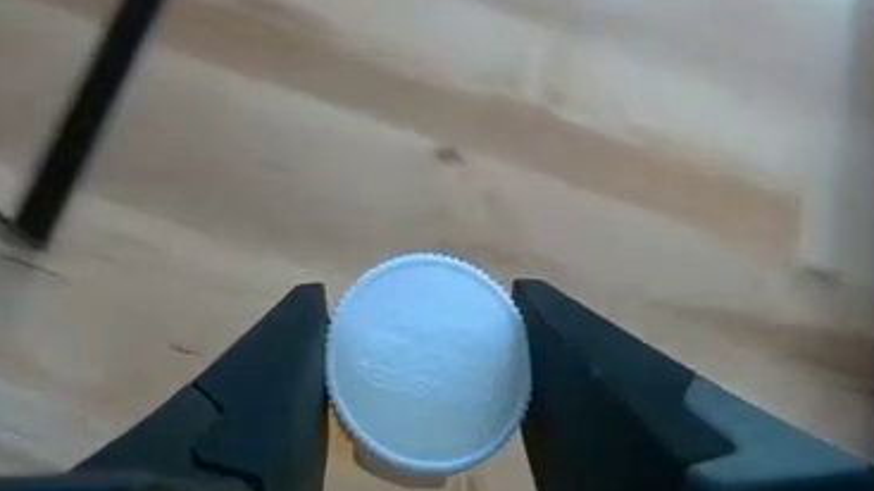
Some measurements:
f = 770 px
Can I get the width of the white-capped bottle? -> roughly 0.026 metres
So how far away from us is the white-capped bottle in this picture? -> roughly 0.096 metres
